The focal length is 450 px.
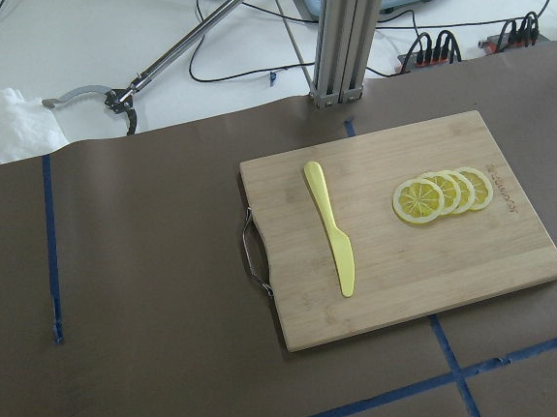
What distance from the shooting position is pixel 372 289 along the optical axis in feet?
1.630

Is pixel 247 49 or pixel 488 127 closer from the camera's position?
pixel 488 127

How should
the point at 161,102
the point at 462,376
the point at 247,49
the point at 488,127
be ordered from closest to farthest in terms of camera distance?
the point at 462,376 → the point at 488,127 → the point at 161,102 → the point at 247,49

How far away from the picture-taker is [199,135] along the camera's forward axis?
611 millimetres

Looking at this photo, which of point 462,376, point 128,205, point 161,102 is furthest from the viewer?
point 161,102

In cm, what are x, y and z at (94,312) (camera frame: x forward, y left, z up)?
(50.1, 20.5, -11.5)

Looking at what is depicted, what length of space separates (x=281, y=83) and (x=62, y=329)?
520mm

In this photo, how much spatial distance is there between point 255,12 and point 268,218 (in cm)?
51.2

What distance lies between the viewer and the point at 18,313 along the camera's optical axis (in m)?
0.500

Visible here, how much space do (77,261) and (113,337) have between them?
104 millimetres

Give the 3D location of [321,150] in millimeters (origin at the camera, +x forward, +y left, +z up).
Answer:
(582, -55, 75)

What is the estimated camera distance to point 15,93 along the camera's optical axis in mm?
765

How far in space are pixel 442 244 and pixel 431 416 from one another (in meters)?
0.186

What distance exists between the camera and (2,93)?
75.8cm

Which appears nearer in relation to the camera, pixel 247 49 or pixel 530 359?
pixel 530 359

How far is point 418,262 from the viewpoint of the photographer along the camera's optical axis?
0.511m

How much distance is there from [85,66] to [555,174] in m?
0.765

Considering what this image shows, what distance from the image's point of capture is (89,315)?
499mm

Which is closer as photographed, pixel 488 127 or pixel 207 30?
pixel 488 127

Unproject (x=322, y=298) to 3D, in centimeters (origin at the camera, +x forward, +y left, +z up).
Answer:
(49.3, -4.8, -9.9)

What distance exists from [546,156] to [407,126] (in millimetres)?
189

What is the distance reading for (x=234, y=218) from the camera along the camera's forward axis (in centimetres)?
55.4

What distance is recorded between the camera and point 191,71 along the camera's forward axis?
804 millimetres
